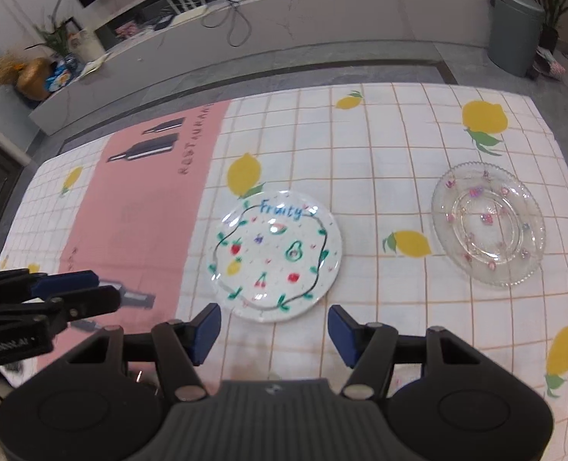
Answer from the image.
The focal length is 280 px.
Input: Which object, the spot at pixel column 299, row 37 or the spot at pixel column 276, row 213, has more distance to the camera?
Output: the spot at pixel column 299, row 37
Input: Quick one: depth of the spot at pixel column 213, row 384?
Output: approximately 10.3 in
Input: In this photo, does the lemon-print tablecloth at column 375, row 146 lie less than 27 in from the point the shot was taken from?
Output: yes
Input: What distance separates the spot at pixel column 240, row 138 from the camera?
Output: approximately 16.0 in
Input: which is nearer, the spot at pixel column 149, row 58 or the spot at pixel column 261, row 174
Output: the spot at pixel column 261, row 174
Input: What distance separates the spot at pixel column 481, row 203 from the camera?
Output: approximately 10.8 in
